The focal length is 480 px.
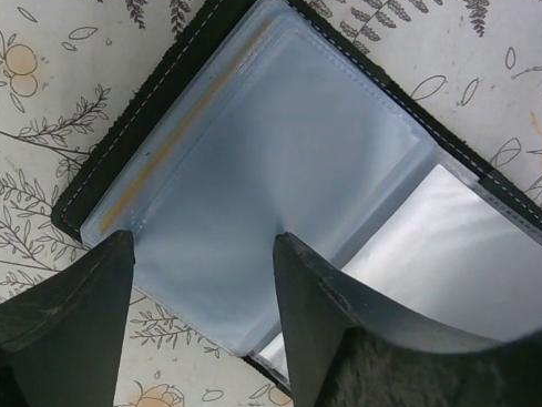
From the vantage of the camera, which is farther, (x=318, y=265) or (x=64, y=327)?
(x=318, y=265)

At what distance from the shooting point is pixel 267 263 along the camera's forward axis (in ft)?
0.505

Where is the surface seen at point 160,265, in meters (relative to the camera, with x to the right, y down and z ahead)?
(-0.035, 0.020, 0.149)

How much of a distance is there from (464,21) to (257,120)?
70 millimetres

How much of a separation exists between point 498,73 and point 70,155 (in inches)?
5.42

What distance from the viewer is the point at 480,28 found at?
0.152 metres

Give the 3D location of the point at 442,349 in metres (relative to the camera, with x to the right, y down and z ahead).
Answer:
(0.022, 0.019, 0.066)

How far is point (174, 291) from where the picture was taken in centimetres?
15.3

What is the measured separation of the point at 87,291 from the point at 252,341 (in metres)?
0.082

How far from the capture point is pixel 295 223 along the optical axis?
15.0 cm

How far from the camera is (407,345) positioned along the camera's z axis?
0.065m

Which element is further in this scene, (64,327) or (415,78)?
(415,78)

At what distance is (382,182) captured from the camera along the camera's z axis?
15.0 centimetres

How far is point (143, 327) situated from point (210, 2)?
113mm

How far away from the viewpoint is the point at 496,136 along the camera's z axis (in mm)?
163

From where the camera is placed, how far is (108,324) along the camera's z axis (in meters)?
0.112

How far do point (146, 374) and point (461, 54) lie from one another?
15.3cm

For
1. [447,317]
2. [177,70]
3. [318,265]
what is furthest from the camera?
[447,317]

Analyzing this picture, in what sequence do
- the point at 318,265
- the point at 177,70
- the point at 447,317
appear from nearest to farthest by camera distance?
the point at 318,265 < the point at 177,70 < the point at 447,317

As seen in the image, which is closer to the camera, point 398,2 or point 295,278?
point 295,278

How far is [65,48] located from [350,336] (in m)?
0.120

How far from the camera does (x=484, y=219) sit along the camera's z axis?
155mm

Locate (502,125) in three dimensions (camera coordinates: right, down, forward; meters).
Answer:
(0.073, -0.025, 0.162)
